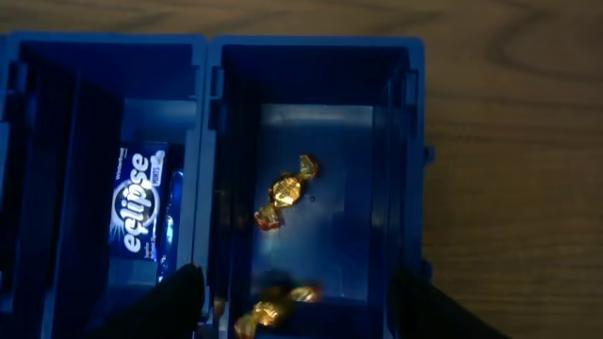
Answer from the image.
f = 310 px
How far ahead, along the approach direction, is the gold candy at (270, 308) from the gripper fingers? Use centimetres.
5.2 centimetres.
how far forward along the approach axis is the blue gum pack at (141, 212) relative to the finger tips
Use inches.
3.2 inches.
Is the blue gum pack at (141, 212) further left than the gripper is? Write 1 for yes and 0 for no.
1
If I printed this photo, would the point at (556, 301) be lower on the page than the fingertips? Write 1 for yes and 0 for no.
1.
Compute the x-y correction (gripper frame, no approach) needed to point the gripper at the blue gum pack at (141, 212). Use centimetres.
9.9 centimetres left, 3.8 centimetres down.
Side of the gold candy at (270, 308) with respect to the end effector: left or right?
Left.
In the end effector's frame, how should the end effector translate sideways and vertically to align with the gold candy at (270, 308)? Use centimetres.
1.9 centimetres left, 8.8 centimetres down.
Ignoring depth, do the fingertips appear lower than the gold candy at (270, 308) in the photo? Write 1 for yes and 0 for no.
0.
